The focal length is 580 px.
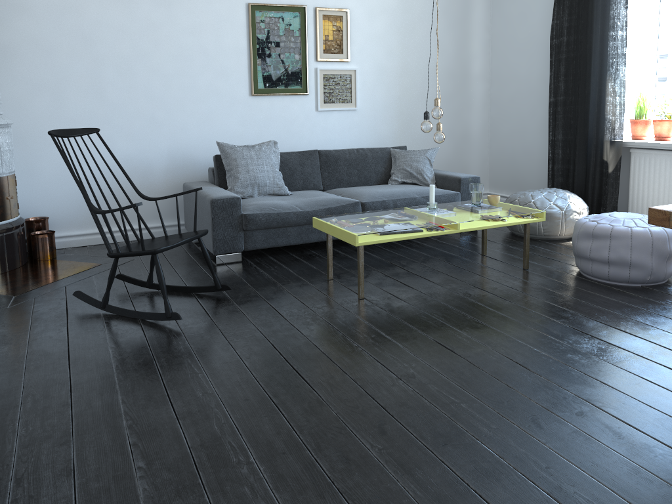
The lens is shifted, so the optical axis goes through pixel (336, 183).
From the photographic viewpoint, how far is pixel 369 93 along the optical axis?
227 inches

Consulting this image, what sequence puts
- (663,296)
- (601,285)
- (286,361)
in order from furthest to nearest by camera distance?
1. (601,285)
2. (663,296)
3. (286,361)

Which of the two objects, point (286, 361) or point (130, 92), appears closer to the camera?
point (286, 361)

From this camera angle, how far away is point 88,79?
465 cm

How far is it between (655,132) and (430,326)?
10.4 ft

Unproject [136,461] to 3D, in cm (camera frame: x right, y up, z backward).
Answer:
(-63, -88, -183)

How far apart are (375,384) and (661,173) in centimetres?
353

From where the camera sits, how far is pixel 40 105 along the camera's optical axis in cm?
453

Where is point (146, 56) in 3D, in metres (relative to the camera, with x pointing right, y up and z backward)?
(-1.58, 1.06, -4.83)

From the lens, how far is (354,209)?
4481mm

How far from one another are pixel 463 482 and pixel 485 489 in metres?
0.07

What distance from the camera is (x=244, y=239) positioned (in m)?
4.17

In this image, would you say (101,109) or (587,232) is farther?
(101,109)

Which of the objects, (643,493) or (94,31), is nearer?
(643,493)

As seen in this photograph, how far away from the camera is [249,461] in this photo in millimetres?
1823

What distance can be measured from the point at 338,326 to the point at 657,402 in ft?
4.65

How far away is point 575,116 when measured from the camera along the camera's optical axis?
205 inches

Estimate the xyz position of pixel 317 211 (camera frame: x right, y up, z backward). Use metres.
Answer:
(-0.14, -0.22, -4.36)

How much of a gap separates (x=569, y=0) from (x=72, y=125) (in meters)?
4.39

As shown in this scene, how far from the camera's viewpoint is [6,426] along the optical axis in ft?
6.72

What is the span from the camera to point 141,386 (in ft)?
7.63

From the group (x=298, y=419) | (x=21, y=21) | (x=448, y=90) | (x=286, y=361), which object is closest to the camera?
(x=298, y=419)

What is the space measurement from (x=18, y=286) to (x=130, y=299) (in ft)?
2.82
